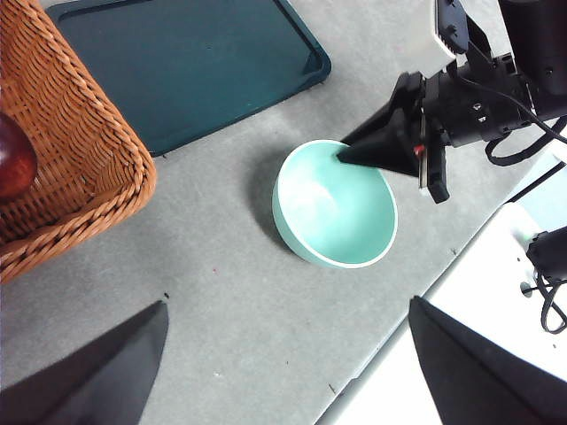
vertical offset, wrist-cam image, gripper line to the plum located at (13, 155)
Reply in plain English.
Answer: You need 18 mm up.
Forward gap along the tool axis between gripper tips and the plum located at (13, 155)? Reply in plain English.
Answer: 139 mm or so.
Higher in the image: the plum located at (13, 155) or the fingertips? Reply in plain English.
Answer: In the image, the plum located at (13, 155) appears higher than the fingertips.
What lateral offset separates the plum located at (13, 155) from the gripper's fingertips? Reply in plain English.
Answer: 170 mm to the left, roughly.
